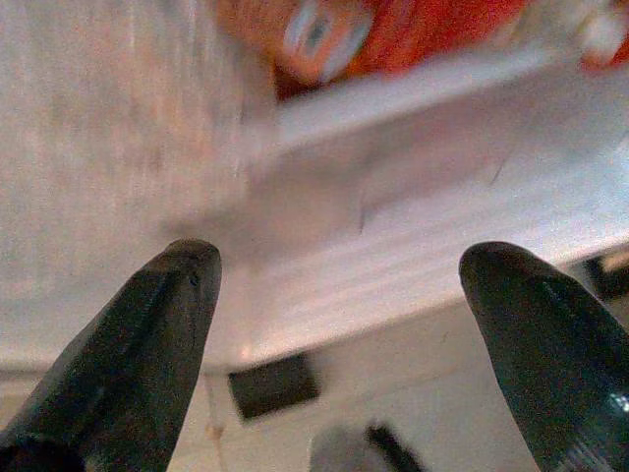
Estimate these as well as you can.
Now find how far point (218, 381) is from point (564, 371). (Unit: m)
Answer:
They're about 0.574 metres apart.
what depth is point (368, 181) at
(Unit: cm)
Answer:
Maybe 40.3 centimetres.
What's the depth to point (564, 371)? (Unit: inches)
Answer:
It's roughly 2.5 inches from the lens.
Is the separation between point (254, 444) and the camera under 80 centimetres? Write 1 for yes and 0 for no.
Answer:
1
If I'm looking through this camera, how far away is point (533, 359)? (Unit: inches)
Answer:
Around 2.9 inches.
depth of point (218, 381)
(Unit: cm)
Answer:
Point (218, 381) sits about 57.5 centimetres away.
